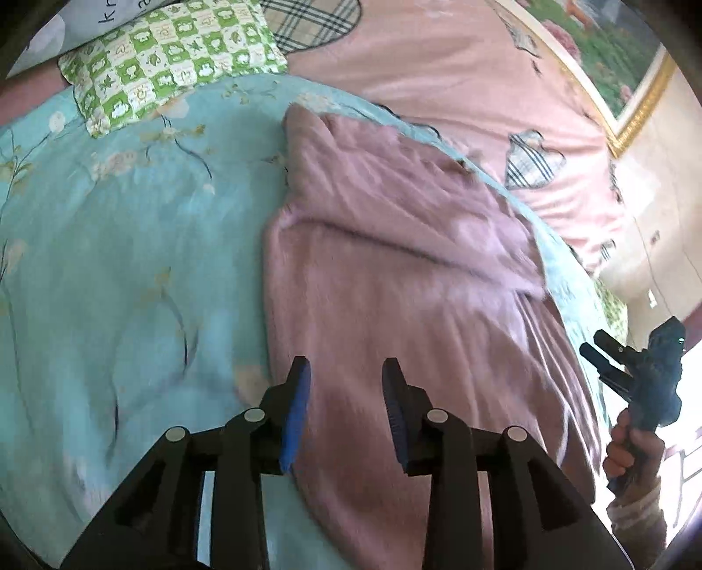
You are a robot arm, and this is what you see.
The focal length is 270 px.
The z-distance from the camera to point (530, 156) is 48.3 centimeters.
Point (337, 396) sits 16.2 centimeters from the camera.
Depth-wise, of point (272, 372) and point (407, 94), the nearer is point (272, 372).
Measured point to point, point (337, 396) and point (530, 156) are 68.4 centimeters apart.
